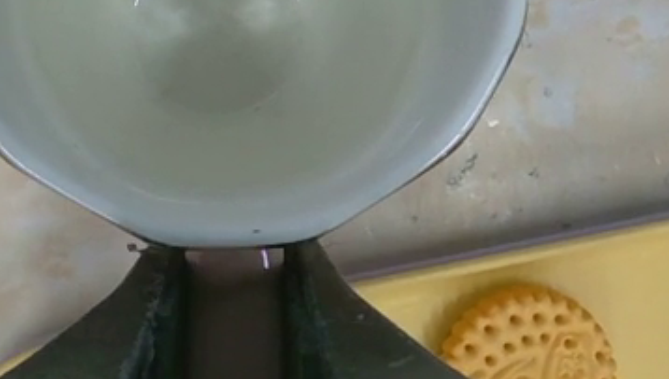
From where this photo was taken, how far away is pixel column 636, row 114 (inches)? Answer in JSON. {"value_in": 9.5}
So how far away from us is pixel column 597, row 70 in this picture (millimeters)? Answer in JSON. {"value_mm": 238}
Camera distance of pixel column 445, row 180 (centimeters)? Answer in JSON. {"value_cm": 23.1}
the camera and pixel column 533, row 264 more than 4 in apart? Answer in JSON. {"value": true}
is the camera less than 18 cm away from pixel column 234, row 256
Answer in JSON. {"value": true}
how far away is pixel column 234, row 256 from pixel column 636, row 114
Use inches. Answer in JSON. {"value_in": 6.4}
